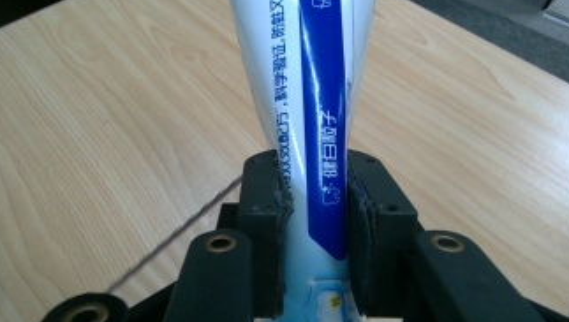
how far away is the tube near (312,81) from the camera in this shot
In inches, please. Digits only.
3.1
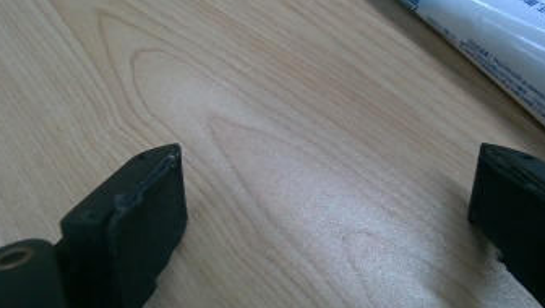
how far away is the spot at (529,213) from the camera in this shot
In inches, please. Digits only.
2.6
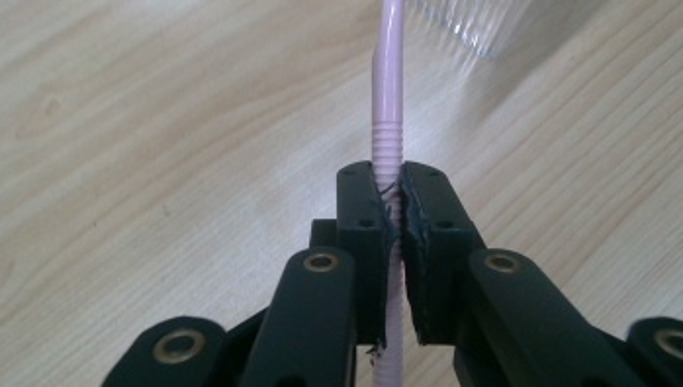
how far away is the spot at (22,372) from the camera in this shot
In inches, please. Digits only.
7.9
